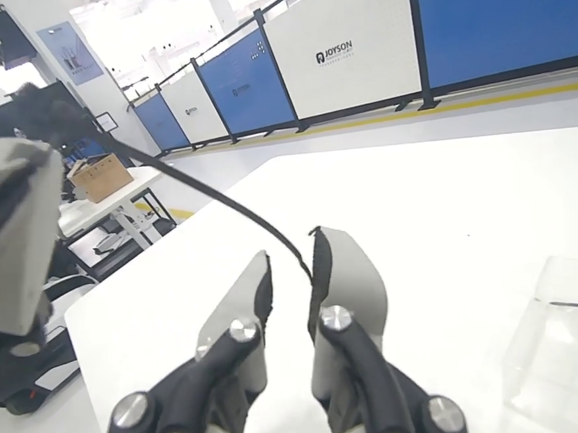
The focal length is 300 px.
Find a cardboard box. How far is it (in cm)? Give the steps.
Position in the image: (102, 178)
Edge pixels: (79, 187), (119, 162)
Size in the image = sqrt((119 - 79)^2 + (187 - 162)^2) = 47 px
Physical size ≈ 22.3 cm
Distance = focal length * physical size / size in the image = 300 * 22.3 / 47 = 142.3 cm
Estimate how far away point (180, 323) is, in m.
0.372
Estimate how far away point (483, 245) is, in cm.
27.9
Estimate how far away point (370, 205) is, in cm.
40.5
